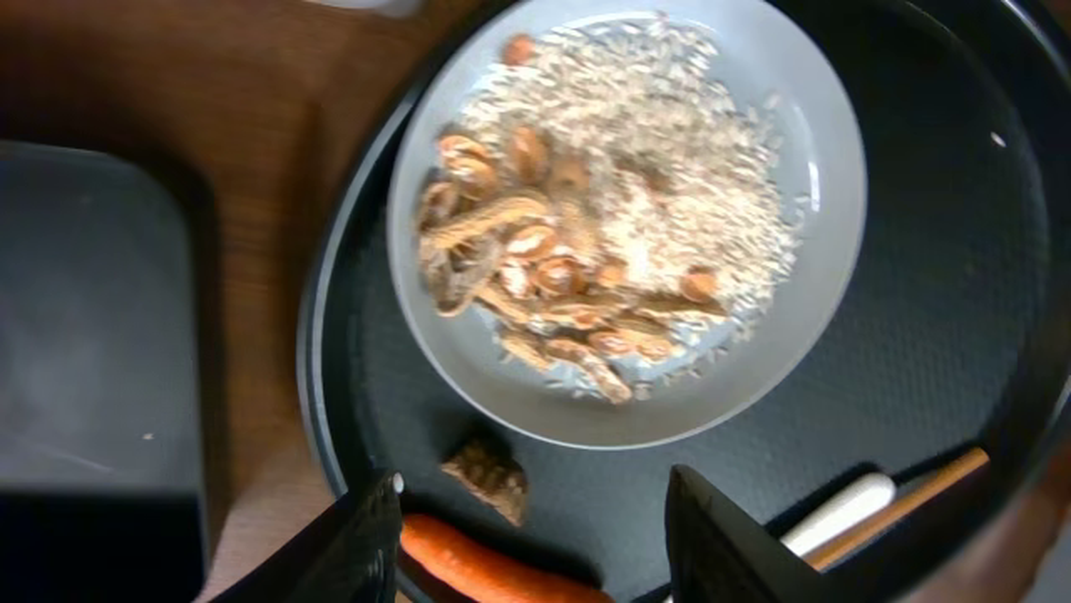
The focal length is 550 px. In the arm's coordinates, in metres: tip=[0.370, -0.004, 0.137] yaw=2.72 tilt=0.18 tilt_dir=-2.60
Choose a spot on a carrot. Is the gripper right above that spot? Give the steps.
Carrot: pixel (432, 541)
Where the gripper would land: (500, 288)
Error right in the picture ≈ -0.034 m
Error up in the picture ≈ -0.125 m
Picture right, in the arm's axes = (cos(yaw), sin(yaw)) = (cos(2.72), sin(2.72)) = (-0.912, 0.409)
Picture up, in the arm's axes = (-sin(yaw), cos(yaw)) = (-0.409, -0.912)
Move = error right * picture right + error up * picture up = -0.034 * (-0.912, 0.409) + (-0.125) * (-0.409, -0.912) = (0.082, 0.100) m
Goal = tip + move = (0.370, -0.004) + (0.082, 0.100) = (0.452, 0.096) m
Length of the move = sqrt(0.082^2 + 0.100^2) = 0.129 m
Lined up (within 0.02 m)? 0.129 >= 0.02, so no
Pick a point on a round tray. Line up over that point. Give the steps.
Round tray: pixel (931, 374)
Where the gripper would land: (500, 288)
Error right in the picture ≈ 0.217 m
Error up in the picture ≈ -0.054 m
Picture right, in the arm's axes = (cos(yaw), sin(yaw)) = (cos(2.72), sin(2.72)) = (-0.912, 0.409)
Picture up, in the arm's axes = (-sin(yaw), cos(yaw)) = (-0.409, -0.912)
Move = error right * picture right + error up * picture up = 0.217 * (-0.912, 0.409) + (-0.054) * (-0.409, -0.912) = (-0.176, 0.138) m
Goal = tip + move = (0.370, -0.004) + (-0.176, 0.138) = (0.194, 0.134) m
Length of the move = sqrt((-0.176)^2 + 0.138^2) = 0.224 m
Lined up already (within 0.02 m)? 0.224 >= 0.02, so no
